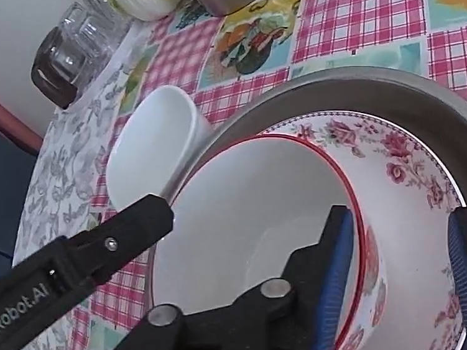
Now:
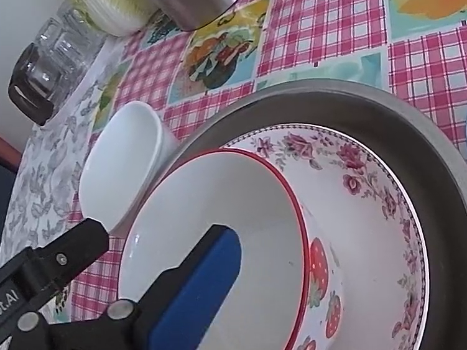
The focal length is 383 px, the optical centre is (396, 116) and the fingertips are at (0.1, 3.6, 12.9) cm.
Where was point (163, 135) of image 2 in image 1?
[198, 119]
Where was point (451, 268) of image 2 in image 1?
out of view
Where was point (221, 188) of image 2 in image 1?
[265, 173]
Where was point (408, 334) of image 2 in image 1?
[453, 323]
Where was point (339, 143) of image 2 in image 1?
[384, 131]
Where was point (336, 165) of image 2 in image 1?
[380, 153]
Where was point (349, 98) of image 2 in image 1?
[394, 86]
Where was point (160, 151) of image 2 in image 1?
[194, 136]
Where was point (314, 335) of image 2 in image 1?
[364, 323]
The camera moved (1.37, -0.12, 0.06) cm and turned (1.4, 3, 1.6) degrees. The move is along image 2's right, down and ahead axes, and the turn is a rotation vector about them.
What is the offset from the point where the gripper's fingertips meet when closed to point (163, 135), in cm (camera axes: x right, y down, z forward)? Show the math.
Same point in image 1: (198, 119)
Lens distortion: too large to triangulate
Depth by eye ~ 24.2 cm
Right of the camera ~ -17.0 cm
Down from the camera ~ 1.4 cm
From the fingertips = (right, down, depth) - fingertips = (-17.0, 1.4, 24.2) - (0.1, 3.6, 12.9) = (-17.1, -2.2, 11.3) cm
Between the fingers? no
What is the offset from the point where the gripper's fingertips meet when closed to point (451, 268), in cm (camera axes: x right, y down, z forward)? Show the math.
Same point in image 1: out of view, so can't triangulate
Depth by eye ~ 14.5 cm
Right of the camera ~ 2.3 cm
Down from the camera ~ 6.2 cm
From the fingertips = (right, down, depth) - fingertips = (2.3, 6.2, 14.5) - (0.1, 3.6, 12.9) = (2.2, 2.6, 1.6) cm
Between the fingers? no
